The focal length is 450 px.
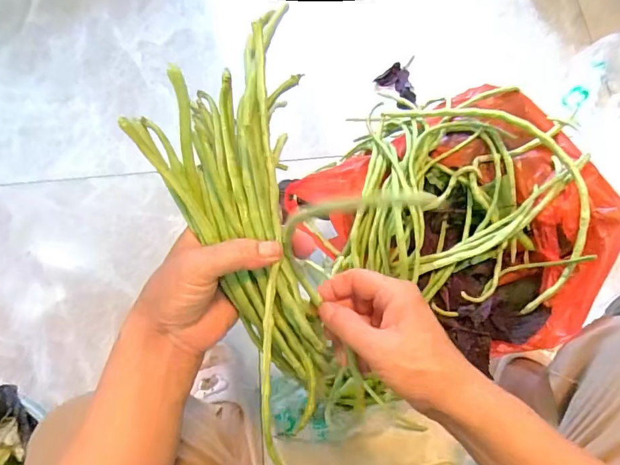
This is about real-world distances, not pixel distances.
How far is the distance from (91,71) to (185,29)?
0.778 feet

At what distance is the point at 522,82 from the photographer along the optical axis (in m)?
0.993

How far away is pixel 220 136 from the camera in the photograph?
317 mm

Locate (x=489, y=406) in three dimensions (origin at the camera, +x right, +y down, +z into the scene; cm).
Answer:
(11.6, 11.2, 28.7)

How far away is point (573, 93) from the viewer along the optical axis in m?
0.935

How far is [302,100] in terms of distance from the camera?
102.7 centimetres

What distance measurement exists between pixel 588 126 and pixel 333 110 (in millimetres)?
516

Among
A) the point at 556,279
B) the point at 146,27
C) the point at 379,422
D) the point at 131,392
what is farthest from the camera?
the point at 146,27

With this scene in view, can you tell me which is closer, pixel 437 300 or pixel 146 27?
pixel 437 300

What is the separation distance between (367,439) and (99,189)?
69.7 cm

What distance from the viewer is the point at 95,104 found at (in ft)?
3.408

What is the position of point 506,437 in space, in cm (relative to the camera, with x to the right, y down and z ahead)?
(12.5, 13.0, 28.2)

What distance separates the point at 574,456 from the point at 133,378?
283mm

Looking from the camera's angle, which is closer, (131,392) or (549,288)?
(131,392)

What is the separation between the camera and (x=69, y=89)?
1031 millimetres

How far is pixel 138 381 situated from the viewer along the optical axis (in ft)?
0.970

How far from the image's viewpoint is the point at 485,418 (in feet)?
0.938

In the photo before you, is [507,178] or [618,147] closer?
[507,178]

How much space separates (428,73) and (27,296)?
95.0cm

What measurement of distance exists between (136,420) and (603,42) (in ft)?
3.618

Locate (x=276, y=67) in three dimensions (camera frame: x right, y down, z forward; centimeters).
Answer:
(-7.8, -38.2, 105.8)

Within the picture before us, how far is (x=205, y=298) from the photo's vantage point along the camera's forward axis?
0.293m

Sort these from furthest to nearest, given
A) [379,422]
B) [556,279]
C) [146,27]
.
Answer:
1. [146,27]
2. [379,422]
3. [556,279]
